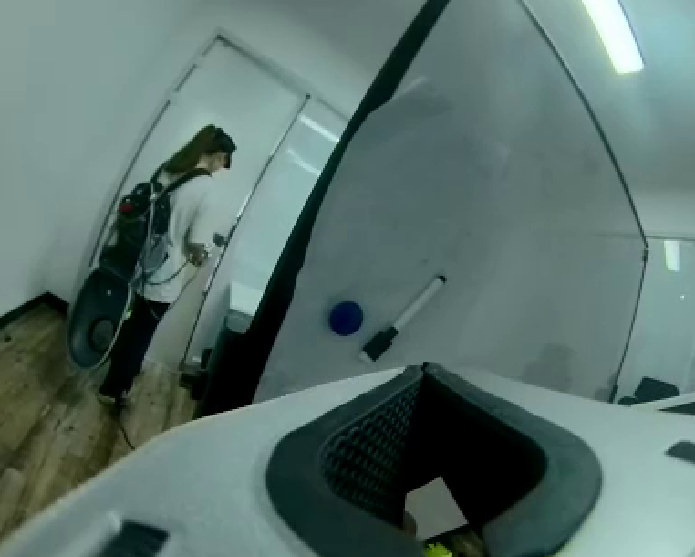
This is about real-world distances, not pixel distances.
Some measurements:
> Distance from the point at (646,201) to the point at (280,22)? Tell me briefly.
About 12.6 ft, straight-line.
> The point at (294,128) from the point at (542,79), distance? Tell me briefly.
Around 7.1 ft.
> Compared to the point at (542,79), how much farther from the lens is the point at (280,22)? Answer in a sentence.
Depth difference is 5.0 ft.
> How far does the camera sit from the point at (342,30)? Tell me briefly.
Estimated at 6.5 ft.
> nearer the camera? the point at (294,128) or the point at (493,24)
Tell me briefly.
The point at (493,24), I think.
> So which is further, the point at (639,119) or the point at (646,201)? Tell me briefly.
The point at (646,201), I'd say.
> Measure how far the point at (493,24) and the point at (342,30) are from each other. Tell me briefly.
~8.6 ft
